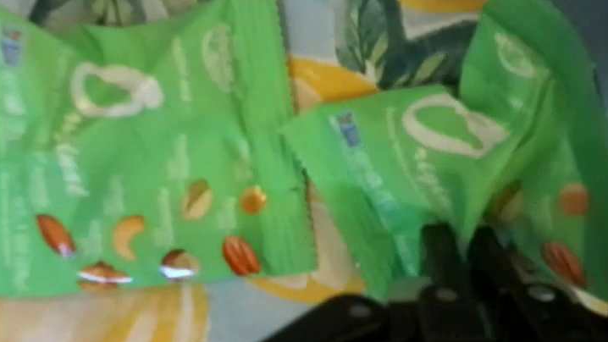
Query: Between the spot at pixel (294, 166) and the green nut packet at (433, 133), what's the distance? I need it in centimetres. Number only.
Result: 4.6
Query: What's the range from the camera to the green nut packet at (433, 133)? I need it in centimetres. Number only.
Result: 16.3
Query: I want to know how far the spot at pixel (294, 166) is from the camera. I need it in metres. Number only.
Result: 0.189
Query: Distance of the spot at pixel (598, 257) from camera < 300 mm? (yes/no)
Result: Yes.
